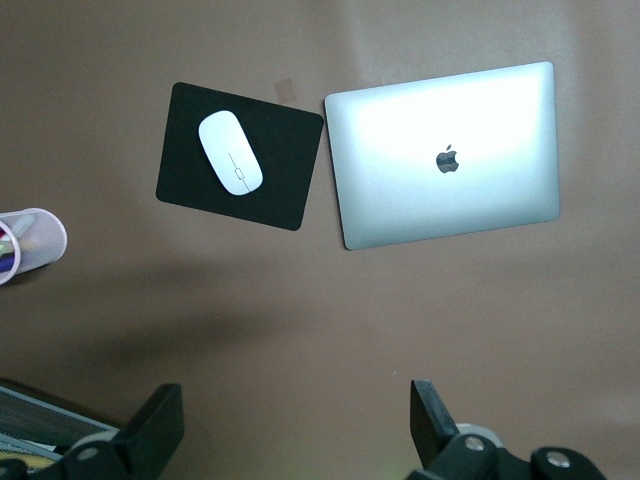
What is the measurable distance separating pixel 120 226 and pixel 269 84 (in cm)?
28.7

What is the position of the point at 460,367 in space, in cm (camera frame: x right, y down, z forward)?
(20.8, 18.6, 58.3)

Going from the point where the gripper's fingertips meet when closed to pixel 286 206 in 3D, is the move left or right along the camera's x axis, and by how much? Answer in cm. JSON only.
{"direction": "left", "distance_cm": 4.1}

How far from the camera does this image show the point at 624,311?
0.57m

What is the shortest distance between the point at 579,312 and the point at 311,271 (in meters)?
0.40

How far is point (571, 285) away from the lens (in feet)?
1.84

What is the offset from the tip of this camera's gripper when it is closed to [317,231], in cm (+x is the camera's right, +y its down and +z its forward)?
(0.2, -8.0, 38.2)

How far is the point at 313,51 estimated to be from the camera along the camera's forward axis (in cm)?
50.4

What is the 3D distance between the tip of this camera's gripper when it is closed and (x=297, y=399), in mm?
464

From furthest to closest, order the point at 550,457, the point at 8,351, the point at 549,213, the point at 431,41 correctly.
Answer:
the point at 8,351 → the point at 549,213 → the point at 431,41 → the point at 550,457

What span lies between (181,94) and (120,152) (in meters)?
0.12

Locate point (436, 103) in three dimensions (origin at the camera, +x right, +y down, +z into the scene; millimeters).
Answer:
(150, -187, 511)

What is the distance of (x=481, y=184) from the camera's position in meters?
0.53

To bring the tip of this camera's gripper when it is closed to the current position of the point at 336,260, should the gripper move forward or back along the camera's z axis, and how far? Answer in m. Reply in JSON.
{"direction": "forward", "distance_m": 0.389}

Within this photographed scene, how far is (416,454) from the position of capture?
2.002 feet

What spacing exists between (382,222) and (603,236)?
319 millimetres

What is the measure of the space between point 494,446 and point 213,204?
0.49 metres

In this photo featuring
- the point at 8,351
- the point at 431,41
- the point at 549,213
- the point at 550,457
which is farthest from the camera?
the point at 8,351

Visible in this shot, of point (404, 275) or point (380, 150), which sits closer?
point (380, 150)

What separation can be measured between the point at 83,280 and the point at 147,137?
0.23 metres

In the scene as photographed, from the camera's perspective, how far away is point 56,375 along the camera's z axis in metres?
0.58

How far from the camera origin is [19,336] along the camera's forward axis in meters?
0.57

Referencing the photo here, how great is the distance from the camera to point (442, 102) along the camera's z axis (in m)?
0.51

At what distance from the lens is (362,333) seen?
22.58 inches

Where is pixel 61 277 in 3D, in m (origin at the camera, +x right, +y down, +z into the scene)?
(-0.380, 0.048, 0.558)

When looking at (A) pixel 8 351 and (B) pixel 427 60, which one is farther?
(A) pixel 8 351

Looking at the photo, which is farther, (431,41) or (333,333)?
(333,333)
